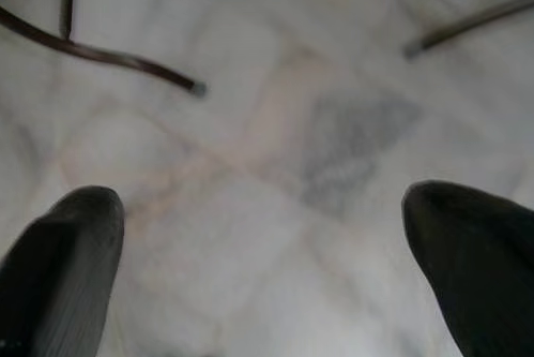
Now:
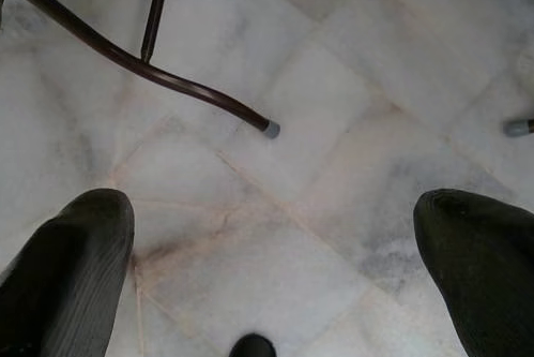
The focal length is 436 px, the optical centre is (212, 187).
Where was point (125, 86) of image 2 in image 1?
[54, 74]
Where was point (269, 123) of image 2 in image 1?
[194, 83]
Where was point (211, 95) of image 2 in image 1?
[138, 65]
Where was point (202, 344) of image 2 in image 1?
[169, 297]
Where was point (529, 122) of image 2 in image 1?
[422, 42]
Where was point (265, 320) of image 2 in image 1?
[225, 262]
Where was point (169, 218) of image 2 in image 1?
[118, 188]
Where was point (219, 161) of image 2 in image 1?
[157, 127]
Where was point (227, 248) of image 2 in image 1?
[177, 204]
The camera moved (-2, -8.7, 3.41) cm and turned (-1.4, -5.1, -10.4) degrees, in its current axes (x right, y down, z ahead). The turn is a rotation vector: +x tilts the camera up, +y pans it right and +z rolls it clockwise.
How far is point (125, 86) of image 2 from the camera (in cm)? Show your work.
Match in image 1: (54, 74)
Lens distortion: small
Corrected for the turn = (54, 74) rotated by (1.4, 5.1, 10.4) degrees = (119, 43)
Parallax in y = 43 - 86 = -43 px
Pixels from centre = 43 - 187 = -144 px
Depth = (focal length * move down - pixels from centre * move ahead) / parallax = (436 * (-8.7) - (-144) * 3.41) / (-43) = (-3793.2 - (-491.04)) / (-43) = -3302.16 / (-43) = 76.8 cm
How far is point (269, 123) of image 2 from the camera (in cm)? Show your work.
Match in image 1: (194, 83)
Lens distortion: small
Corrected for the turn = (194, 83) rotated by (1.4, 5.1, 10.4) degrees = (253, 73)
Parallax in y = 73 - 123 = -50 px
Pixels from centre = 73 - 187 = -114 px
Depth = (focal length * move down - pixels from centre * move ahead) / parallax = (436 * (-8.7) - (-114) * 3.41) / (-50) = (-3793.2 - (-388.74)) / (-50) = -3404.46 / (-50) = 68.1 cm
